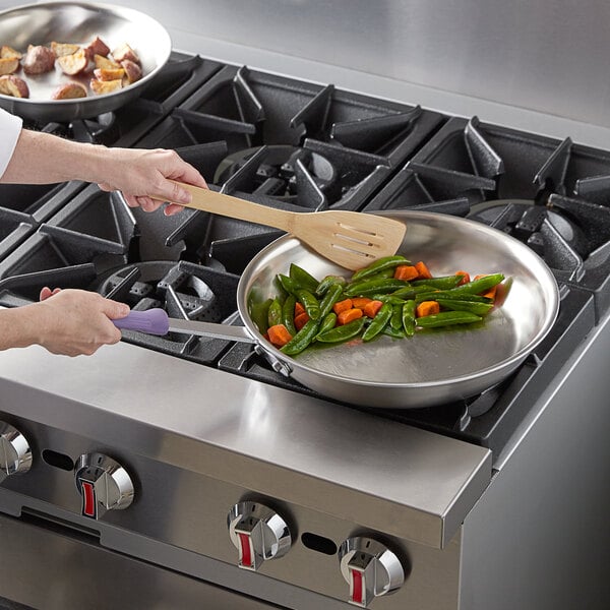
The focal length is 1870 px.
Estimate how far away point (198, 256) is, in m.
2.328
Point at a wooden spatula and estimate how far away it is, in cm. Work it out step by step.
Pixel: (314, 228)
Edge pixels: (182, 185), (398, 246)
Size in pixels = √((398 - 182)² + (246 - 185)²) = 224 px
Real size ≈ 26.0 cm
Depth = focal length · real size / size in pixels = 1870 · 26.0 / 224 = 217.1 cm
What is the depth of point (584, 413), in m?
2.243
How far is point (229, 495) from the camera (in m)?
2.067
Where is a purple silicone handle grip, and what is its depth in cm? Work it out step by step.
Pixel: (145, 321)
Edge pixels: (112, 320), (169, 321)
Size in pixels = √((169 - 112)² + (321 - 320)²) = 57 px
Real size ≈ 6.2 cm
Depth = focal length · real size / size in pixels = 1870 · 6.2 / 57 = 203.4 cm
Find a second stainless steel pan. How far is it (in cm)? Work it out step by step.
Pixel: (426, 351)
Edge pixels: (203, 332), (557, 305)
Size in pixels = √((557 - 203)² + (332 - 305)²) = 355 px
Real size ≈ 39.6 cm
Depth = focal length · real size / size in pixels = 1870 · 39.6 / 355 = 208.6 cm
